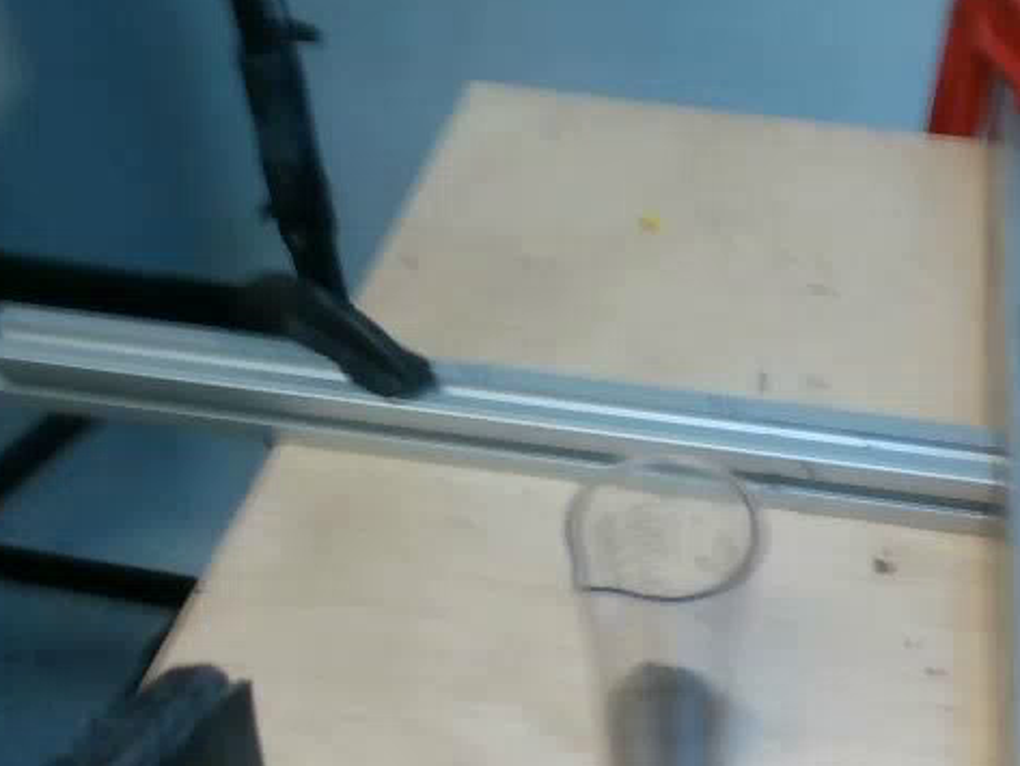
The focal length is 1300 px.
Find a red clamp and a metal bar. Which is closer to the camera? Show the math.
Red clamp: at (1001, 31), depth: about 62.7 cm
Metal bar: at (809, 458), depth: about 48.1 cm
Compare the depths: 48.1 < 62.7
Answer: metal bar
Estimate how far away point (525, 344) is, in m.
0.566
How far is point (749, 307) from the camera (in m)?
0.586
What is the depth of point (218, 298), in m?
0.579
